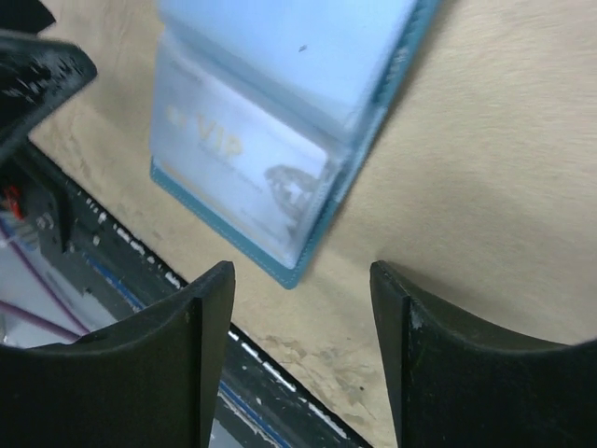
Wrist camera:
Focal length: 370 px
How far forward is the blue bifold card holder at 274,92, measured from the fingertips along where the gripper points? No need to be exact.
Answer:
About 4 centimetres.
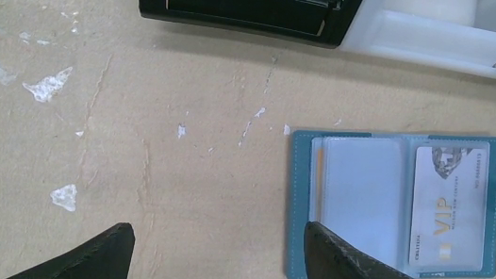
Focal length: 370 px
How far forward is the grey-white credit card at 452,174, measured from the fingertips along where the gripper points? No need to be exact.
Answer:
About 9 centimetres.
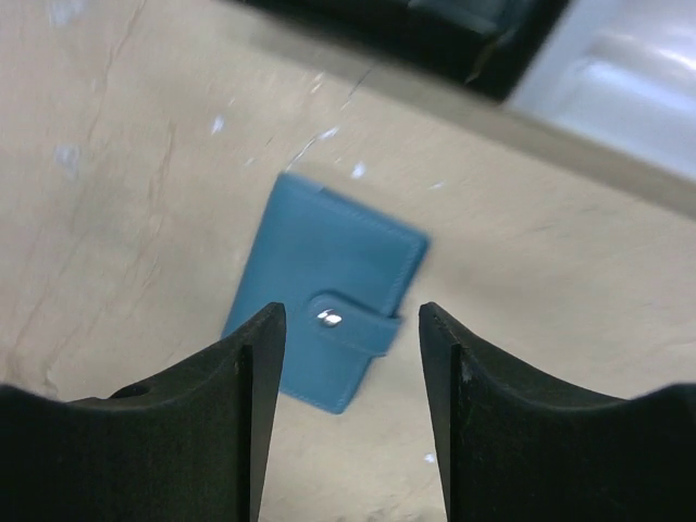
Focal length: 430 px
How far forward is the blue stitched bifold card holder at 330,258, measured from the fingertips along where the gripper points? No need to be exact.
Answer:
About 4 centimetres.
